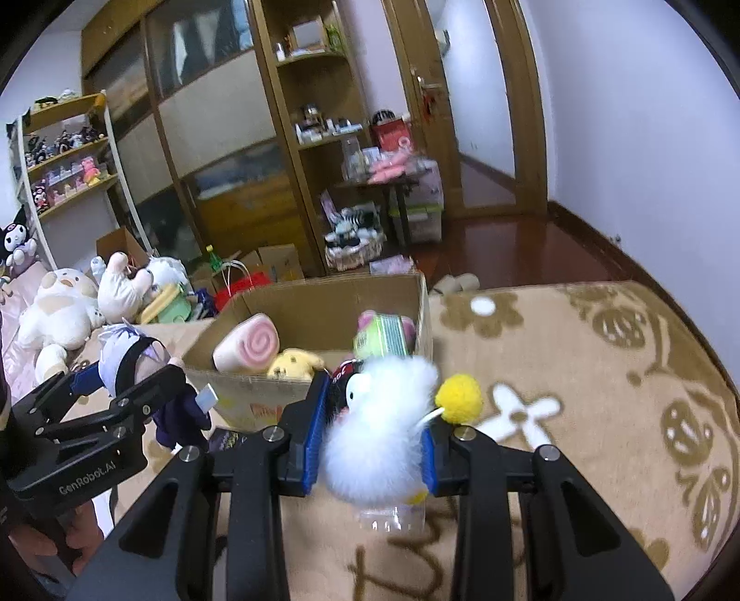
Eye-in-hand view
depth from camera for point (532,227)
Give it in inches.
about 63.0 inches
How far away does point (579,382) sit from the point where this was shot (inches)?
about 9.4 inches
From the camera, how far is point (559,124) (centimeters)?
about 124.5 centimeters
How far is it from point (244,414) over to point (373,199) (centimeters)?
about 140.2 centimeters
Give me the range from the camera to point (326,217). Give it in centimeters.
about 139.9 centimeters
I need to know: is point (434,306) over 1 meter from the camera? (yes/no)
no
